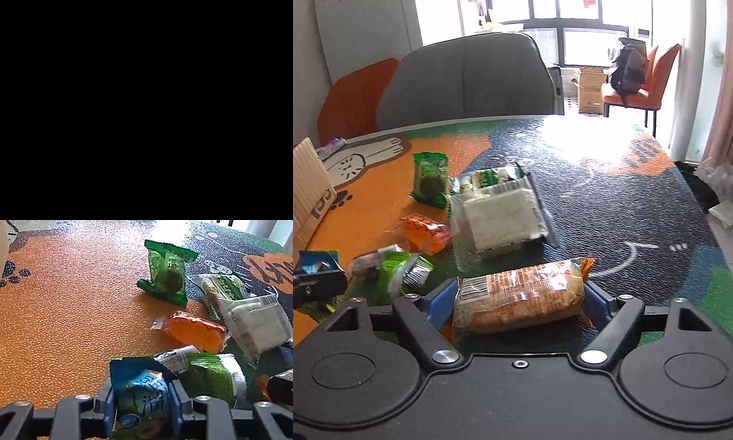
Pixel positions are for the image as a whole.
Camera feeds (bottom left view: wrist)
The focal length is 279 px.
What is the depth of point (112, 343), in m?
0.22
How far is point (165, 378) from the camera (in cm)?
14.3
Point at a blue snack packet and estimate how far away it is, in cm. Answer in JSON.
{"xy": [141, 393], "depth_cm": 13.1}
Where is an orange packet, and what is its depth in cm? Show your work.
Position in the image: (194, 330)
Edge pixels: (157, 318), (225, 343)
Size in pixels = √((225 - 157)² + (343 - 318)²) = 72 px
Actual size ≈ 6.5 cm
Distance = focal length × actual size / size in pixels = 279 × 6.5 / 72 = 25.2 cm
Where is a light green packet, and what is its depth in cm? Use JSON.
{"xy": [209, 374], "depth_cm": 18.8}
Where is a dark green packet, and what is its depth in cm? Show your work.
Position in the image: (168, 272)
Edge pixels: (159, 299), (172, 244)
Size in pixels = √((172 - 159)² + (299 - 244)²) = 57 px
Actual size ≈ 5.6 cm
Distance = focal length × actual size / size in pixels = 279 × 5.6 / 57 = 27.4 cm
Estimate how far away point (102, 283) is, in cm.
27.3
